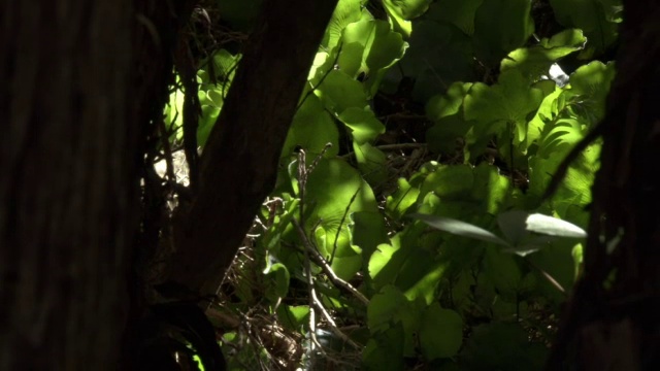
Q1. I'm wondering whether the broad green leaf at (336,206) is less wide than 0.06 metres. True or false?
A1. False.

Q2. Can you estimate how long the dry stick at (306,254) is? Give it in m. Leave out the unit.
A2. 0.26

Q3. distance camera the thin twig at (327,267)
Give it in m. Leave out the unit.
A3. 1.94

Q4. how far is the broad green leaf at (336,206) from the thin twig at (327,267) in real life
Give it in m. Leave out the unit.
A4. 0.10

Q5. What distance is the broad green leaf at (336,206) from the camera at? Give it in m. Leave out the unit.
A5. 1.99

